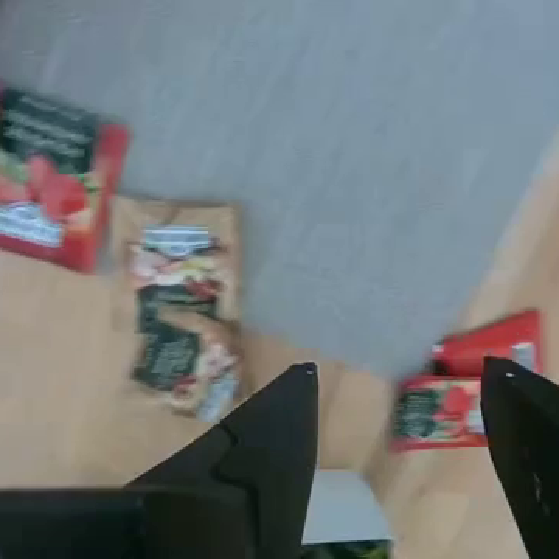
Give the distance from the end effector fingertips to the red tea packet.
21.4 centimeters
